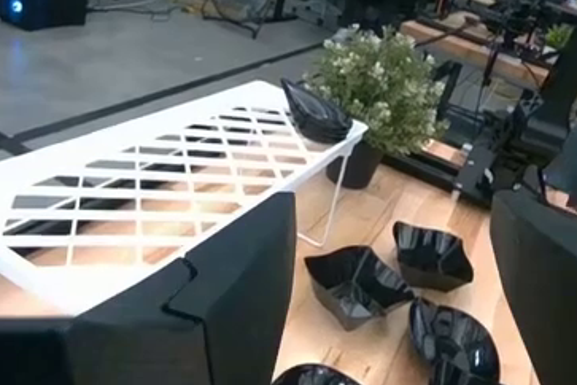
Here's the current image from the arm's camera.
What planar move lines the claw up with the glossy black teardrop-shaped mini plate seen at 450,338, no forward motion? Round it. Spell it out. eight centimetres right and twenty-eight centimetres down
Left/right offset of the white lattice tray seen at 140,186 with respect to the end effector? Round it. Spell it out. fifteen centimetres left
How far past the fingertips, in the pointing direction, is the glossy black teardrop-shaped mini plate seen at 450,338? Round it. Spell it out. twenty-eight centimetres
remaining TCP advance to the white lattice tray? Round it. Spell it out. twenty-two centimetres
